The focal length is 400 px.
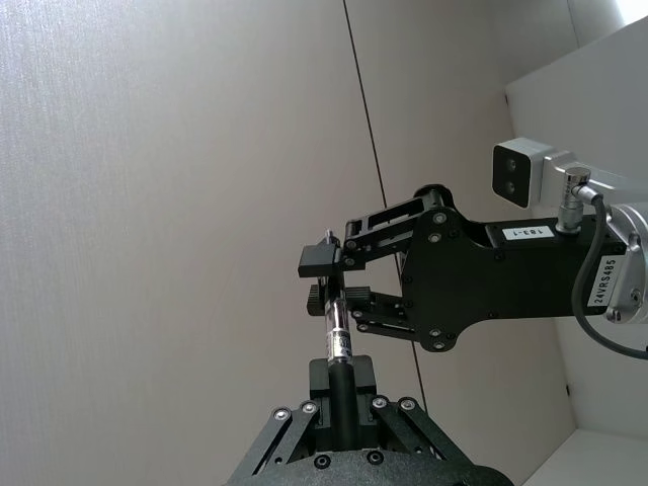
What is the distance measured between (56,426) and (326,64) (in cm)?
47.0

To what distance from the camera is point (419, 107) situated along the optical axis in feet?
2.020

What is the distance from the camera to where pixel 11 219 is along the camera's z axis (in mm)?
291

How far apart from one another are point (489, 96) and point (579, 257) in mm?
655

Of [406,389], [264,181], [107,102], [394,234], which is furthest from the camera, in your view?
[406,389]

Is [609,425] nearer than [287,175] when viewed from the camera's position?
No

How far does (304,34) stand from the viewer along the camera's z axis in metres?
0.500

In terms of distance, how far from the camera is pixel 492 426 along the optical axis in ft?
1.934

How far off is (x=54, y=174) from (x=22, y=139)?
1.30 inches

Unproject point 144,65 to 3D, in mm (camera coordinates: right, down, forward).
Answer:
(-170, -161, 371)

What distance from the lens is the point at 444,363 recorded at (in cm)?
55.2

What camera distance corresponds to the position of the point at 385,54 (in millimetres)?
589

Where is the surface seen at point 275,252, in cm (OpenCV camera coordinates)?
(-5.2, 1.7, 42.1)

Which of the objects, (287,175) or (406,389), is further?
(406,389)

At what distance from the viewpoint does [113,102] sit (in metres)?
0.349

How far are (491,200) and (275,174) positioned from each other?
1.402 feet

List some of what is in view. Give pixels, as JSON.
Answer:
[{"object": "slim black-and-silver pen", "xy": [336, 339]}]

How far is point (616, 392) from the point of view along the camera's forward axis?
68.9 centimetres
